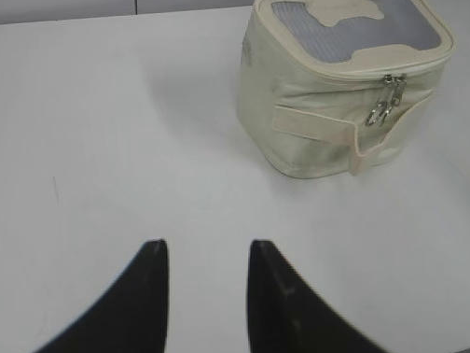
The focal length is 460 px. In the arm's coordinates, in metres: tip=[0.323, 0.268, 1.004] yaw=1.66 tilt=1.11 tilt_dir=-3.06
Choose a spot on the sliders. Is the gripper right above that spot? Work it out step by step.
Sliders: at (390, 97)
Going straight down, the gripper lands: below the image
Offset right in the image ≈ 0.169 m
Offset up in the image ≈ 0.255 m
Image right, in the arm's axes = (cos(yaw), sin(yaw)) = (cos(1.66), sin(1.66)) = (-0.089, 0.996)
Image up, in the arm's axes = (-sin(yaw), cos(yaw)) = (-0.996, -0.089)
Move = offset right · image right + offset up · image up = 0.169 · (-0.089, 0.996) + 0.255 · (-0.996, -0.089) = (-0.269, 0.146) m
New position = tip + move = (0.323, 0.268) + (-0.269, 0.146) = (0.054, 0.414) m
Distance to move = √((-0.269)² + 0.146²) = 0.306 m
Lined up (within 0.02 m)? 0.306 ≥ 0.02, so no
